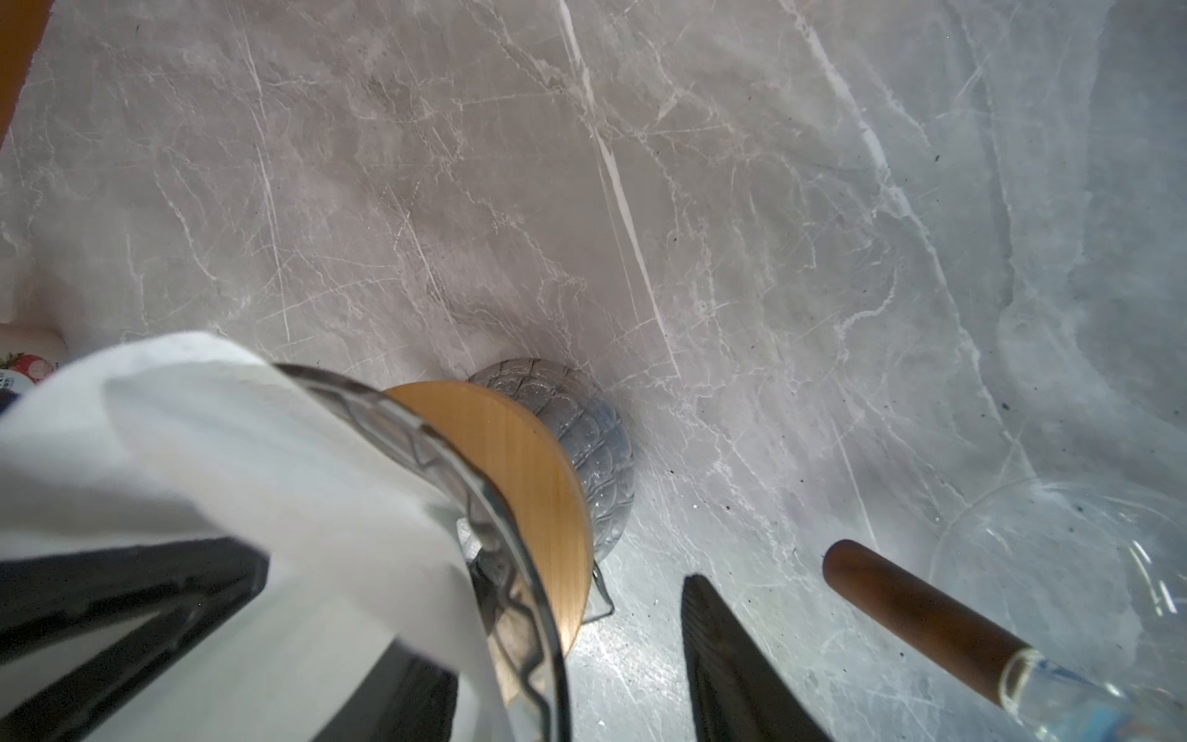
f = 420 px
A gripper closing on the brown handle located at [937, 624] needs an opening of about 0.020 m.
